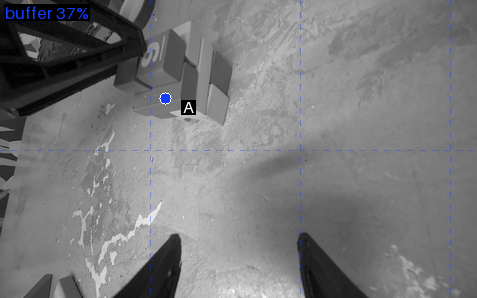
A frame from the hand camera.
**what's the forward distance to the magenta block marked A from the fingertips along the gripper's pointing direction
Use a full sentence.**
The approach depth from the fingertips to the magenta block marked A is about 7 cm.

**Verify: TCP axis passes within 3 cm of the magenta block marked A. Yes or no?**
No.

